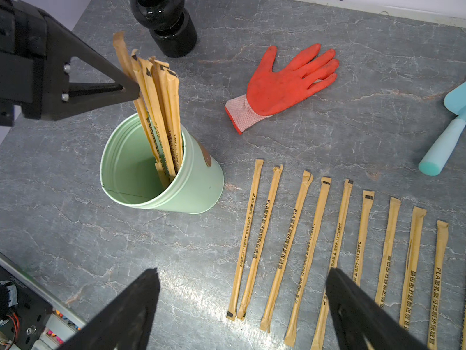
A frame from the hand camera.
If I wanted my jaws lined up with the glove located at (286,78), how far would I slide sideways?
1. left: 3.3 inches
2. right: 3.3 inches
2.
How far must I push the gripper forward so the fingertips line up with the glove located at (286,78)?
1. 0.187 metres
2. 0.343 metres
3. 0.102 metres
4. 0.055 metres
2.
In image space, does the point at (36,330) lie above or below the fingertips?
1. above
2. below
2.
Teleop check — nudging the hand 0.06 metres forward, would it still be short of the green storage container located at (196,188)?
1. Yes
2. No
1.
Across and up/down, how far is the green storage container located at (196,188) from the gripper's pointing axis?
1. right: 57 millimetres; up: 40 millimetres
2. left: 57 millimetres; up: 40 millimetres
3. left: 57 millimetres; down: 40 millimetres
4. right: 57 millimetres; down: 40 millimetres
3.
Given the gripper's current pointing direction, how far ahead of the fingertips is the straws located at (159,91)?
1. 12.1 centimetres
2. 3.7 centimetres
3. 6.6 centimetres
1.
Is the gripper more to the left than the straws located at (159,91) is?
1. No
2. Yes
1.
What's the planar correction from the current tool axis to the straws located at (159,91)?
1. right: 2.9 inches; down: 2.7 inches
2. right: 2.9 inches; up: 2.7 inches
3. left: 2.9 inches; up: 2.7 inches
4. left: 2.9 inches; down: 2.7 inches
3.
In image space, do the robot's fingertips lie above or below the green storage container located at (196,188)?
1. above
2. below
2.
